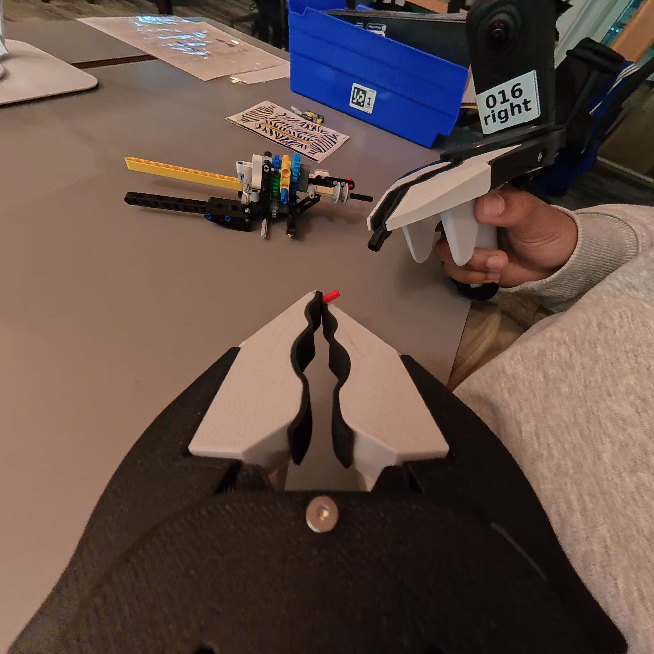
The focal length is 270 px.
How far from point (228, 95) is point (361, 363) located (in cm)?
51.6

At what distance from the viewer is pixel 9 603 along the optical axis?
10.9cm

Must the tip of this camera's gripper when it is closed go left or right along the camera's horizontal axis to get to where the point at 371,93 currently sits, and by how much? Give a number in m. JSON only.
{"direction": "right", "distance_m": 0.069}

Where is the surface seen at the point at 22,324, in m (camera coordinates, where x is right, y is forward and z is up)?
(-0.188, 0.170, 0.002)

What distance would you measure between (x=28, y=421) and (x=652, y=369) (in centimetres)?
32.0

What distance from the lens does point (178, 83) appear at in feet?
1.332

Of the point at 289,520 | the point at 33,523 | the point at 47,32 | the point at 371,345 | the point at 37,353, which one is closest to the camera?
the point at 289,520

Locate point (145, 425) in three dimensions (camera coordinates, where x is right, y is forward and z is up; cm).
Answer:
(-10.0, 15.2, -5.5)

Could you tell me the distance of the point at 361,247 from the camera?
27.7 cm

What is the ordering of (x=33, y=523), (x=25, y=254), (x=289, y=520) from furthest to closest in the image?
(x=25, y=254) > (x=33, y=523) > (x=289, y=520)

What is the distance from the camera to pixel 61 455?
13.8 centimetres

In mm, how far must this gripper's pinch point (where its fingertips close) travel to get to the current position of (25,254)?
224

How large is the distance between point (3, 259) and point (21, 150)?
0.149m

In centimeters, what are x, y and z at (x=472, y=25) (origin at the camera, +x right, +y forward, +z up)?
(9.6, 18.0, 19.8)

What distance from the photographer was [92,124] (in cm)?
30.4

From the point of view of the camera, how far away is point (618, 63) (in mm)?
1444

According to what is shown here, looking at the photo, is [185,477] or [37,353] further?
[37,353]

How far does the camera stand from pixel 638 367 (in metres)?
0.140

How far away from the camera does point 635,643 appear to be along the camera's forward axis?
9.3 cm

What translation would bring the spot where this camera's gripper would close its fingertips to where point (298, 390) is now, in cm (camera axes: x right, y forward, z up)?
(-0.8, -7.2, -3.3)

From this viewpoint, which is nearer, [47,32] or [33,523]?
[33,523]

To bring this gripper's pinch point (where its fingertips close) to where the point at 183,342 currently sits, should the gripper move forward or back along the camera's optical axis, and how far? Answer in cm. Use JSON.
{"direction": "forward", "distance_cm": 3.1}

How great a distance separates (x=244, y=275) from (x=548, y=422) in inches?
8.79

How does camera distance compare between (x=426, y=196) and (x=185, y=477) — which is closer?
(x=185, y=477)

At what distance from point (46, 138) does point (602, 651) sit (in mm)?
462

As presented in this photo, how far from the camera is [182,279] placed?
212 mm

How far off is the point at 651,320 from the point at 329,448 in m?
0.194
